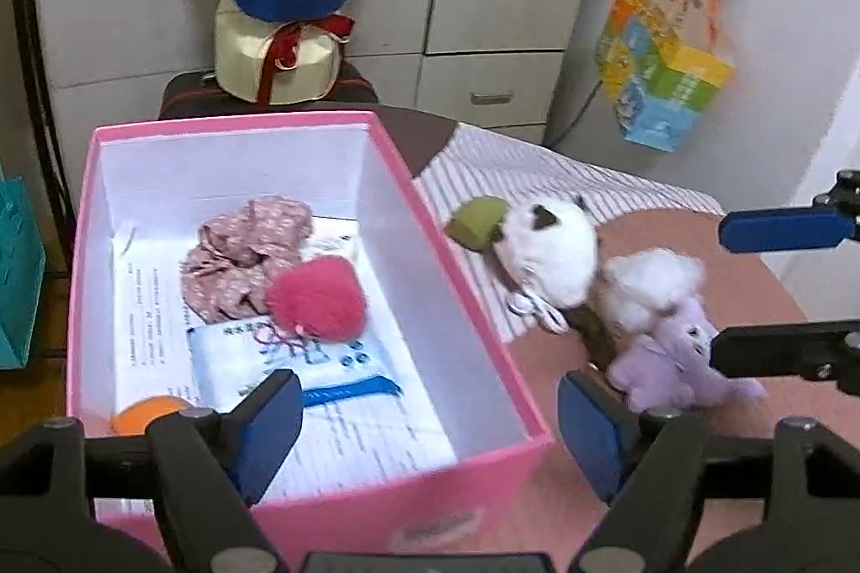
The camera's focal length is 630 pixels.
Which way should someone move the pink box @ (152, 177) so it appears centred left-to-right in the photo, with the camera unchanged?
right
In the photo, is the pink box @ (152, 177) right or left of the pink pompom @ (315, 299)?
left
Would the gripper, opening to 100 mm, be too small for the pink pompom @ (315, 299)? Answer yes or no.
No
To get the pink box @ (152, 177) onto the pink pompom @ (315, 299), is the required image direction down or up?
down
